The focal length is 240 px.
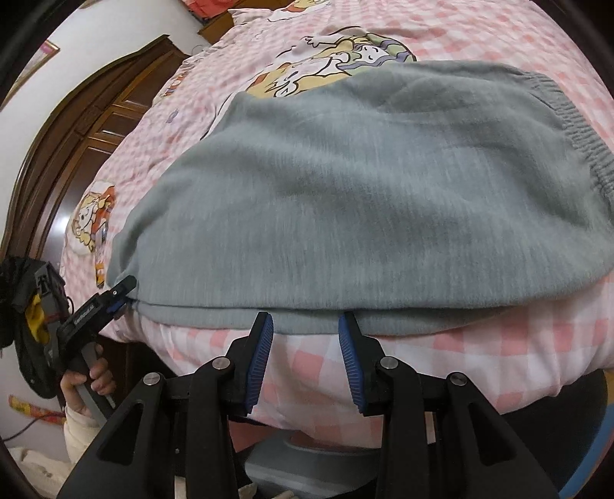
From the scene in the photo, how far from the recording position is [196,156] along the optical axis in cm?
21.9

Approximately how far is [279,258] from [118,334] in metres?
0.477

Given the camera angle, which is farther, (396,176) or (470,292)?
(396,176)

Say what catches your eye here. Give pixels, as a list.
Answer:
- dark wooden door (77,134)

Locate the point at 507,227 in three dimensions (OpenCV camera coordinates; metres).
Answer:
(0.088, -0.014, 0.076)

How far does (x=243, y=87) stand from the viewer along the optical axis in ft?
1.051

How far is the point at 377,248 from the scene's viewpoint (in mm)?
111

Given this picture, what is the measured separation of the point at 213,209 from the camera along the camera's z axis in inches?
7.12

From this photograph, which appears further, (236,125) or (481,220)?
(236,125)

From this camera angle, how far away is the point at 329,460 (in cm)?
25.3

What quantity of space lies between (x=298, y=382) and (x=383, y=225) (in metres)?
0.098

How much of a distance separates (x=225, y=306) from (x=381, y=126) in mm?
158

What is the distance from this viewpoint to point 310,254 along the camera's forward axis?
0.430 feet

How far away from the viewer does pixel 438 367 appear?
0.290 feet

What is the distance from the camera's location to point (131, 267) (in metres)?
0.264

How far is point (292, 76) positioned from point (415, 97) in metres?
0.170

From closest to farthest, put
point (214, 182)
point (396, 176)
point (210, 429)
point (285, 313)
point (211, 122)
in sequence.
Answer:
point (210, 429) → point (396, 176) → point (285, 313) → point (214, 182) → point (211, 122)

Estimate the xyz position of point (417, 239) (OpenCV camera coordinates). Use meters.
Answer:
(0.050, -0.009, 0.100)
